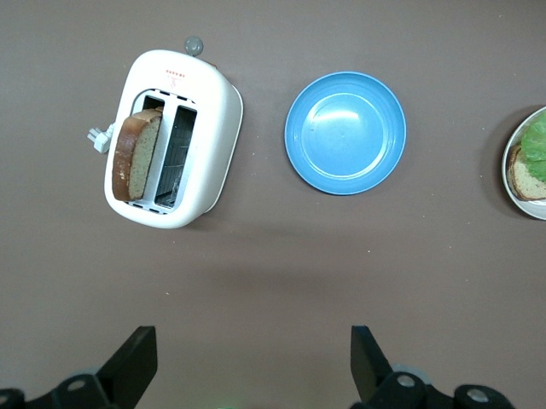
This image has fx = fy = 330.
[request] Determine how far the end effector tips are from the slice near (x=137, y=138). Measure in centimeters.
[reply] Estimated at 27.1 cm.
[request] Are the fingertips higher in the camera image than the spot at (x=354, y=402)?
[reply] Yes.
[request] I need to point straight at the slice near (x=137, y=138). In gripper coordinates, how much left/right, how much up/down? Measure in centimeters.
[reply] To line the gripper up with the slice near (x=137, y=138) in its own frame, it should move 13.8 cm left and 12.0 cm up.
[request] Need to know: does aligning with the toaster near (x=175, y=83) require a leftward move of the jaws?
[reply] yes
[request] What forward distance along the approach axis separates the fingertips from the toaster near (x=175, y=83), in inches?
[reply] It's 9.9 in.
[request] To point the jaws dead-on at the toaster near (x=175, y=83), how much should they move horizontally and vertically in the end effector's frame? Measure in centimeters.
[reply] It's 11.1 cm left and 19.2 cm up in the gripper's frame.
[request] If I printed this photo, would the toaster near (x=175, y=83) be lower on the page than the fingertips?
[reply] No.
